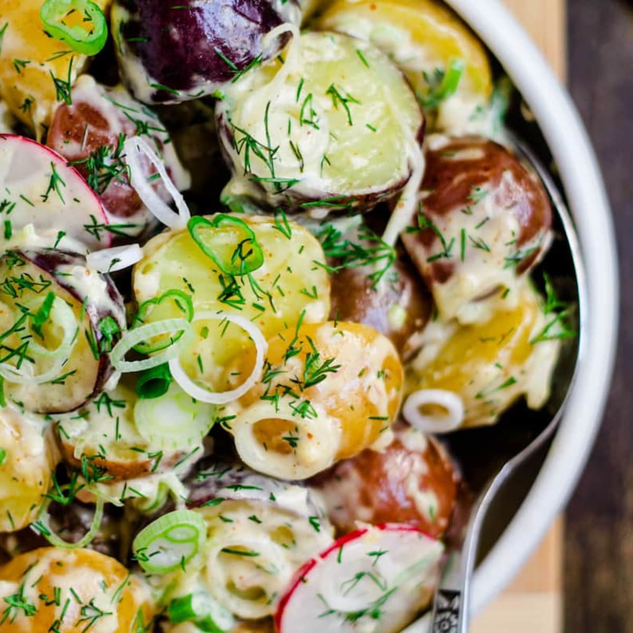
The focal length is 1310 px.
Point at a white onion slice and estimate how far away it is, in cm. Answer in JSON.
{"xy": [246, 383], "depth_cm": 24.7}
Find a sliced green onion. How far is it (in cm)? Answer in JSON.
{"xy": [146, 334], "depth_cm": 24.3}
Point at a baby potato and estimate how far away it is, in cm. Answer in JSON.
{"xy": [320, 127], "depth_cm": 25.4}
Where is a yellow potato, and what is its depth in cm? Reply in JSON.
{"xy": [247, 294], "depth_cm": 25.1}
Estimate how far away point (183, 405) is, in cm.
25.4
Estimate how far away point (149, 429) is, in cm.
25.2
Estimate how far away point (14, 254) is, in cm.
24.0
